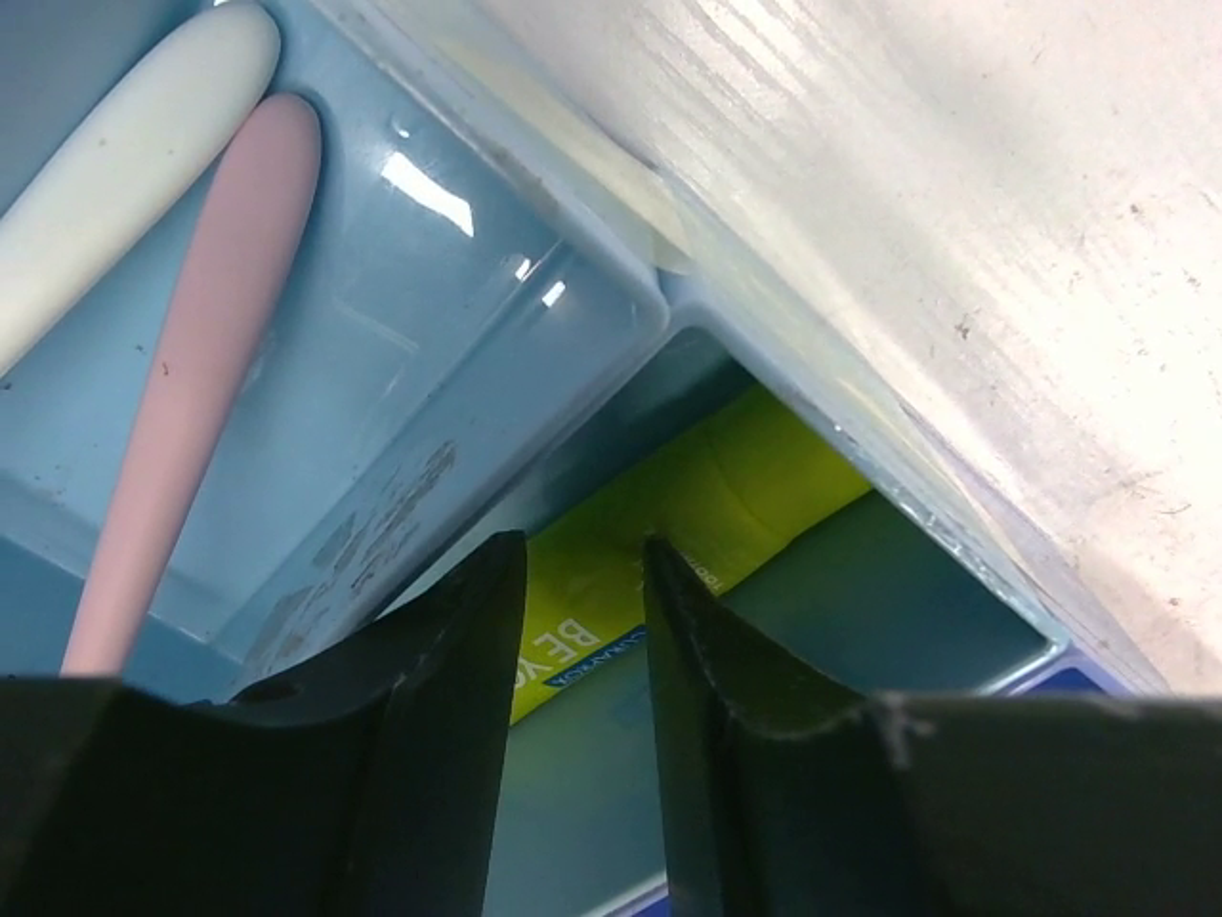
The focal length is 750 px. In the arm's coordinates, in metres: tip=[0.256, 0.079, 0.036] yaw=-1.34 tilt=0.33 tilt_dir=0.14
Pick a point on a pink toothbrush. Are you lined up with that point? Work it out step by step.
Pink toothbrush: at (260, 195)
Spot straight below the gripper: (582, 517)
Gap right in the picture ≈ -0.053 m
Gap up in the picture ≈ 0.066 m
Picture right, in the arm's axes = (cos(yaw), sin(yaw)) = (cos(-1.34), sin(-1.34)) = (0.229, -0.973)
Picture up, in the arm's axes = (-sin(yaw), cos(yaw)) = (0.973, 0.229)
Move = gap right * picture right + gap up * picture up = -0.053 * (0.229, -0.973) + 0.066 * (0.973, 0.229) = (0.052, 0.067) m
Goal = tip + move = (0.256, 0.079) + (0.052, 0.067) = (0.308, 0.146) m
Distance to move = sqrt(0.052^2 + 0.067^2) = 0.085 m
Lined up (within 0.02 m)? 0.085 >= 0.02, so no
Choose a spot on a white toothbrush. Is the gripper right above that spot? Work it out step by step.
White toothbrush: at (149, 138)
Spot straight below the gripper: (582, 517)
Gap right in the picture ≈ -0.068 m
Gap up in the picture ≈ 0.075 m
Picture right, in the arm's axes = (cos(yaw), sin(yaw)) = (cos(-1.34), sin(-1.34)) = (0.229, -0.973)
Picture up, in the arm's axes = (-sin(yaw), cos(yaw)) = (0.973, 0.229)
Move = gap right * picture right + gap up * picture up = -0.068 * (0.229, -0.973) + 0.075 * (0.973, 0.229) = (0.057, 0.083) m
Goal = tip + move = (0.256, 0.079) + (0.057, 0.083) = (0.313, 0.162) m
Distance to move = sqrt(0.057^2 + 0.083^2) = 0.101 m
Lined up (within 0.02 m)? 0.101 >= 0.02, so no
